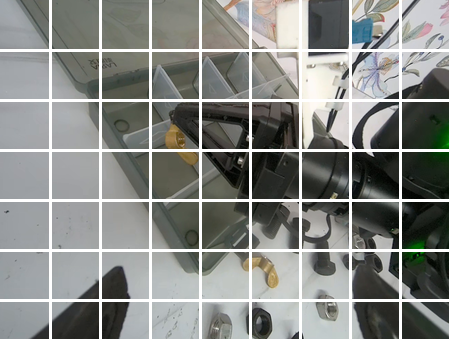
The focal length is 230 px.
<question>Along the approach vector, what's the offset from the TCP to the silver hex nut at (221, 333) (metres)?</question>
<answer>0.052</answer>
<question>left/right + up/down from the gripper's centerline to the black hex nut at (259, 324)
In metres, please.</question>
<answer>right: 0.021; down: 0.176</answer>
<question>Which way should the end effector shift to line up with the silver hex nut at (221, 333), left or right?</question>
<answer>left</answer>
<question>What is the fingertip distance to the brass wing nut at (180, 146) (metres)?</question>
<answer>0.140</answer>
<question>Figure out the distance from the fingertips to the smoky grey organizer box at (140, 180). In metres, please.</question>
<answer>0.145</answer>
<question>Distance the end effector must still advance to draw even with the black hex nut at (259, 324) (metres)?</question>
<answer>0.078</answer>
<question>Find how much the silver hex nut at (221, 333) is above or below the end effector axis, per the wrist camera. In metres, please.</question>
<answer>down: 0.140</answer>
